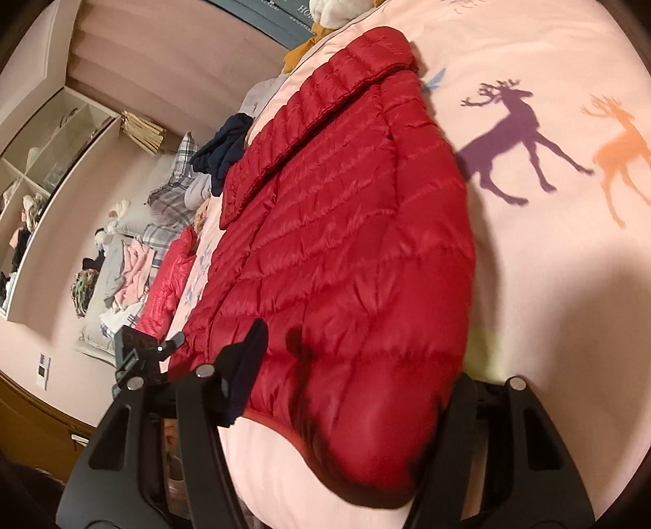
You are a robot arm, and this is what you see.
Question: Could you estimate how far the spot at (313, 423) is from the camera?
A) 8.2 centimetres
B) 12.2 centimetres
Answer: A)

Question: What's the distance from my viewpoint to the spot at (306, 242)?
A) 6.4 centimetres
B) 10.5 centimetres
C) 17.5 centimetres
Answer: C)

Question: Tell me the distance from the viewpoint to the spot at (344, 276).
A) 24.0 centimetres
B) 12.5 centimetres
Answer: B)

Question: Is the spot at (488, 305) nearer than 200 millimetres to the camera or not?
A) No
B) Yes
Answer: B)

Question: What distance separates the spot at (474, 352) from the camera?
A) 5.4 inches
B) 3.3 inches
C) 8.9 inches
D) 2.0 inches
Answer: B)

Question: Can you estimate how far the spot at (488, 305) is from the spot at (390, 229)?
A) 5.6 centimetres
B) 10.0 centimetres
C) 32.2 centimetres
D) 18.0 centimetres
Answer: A)

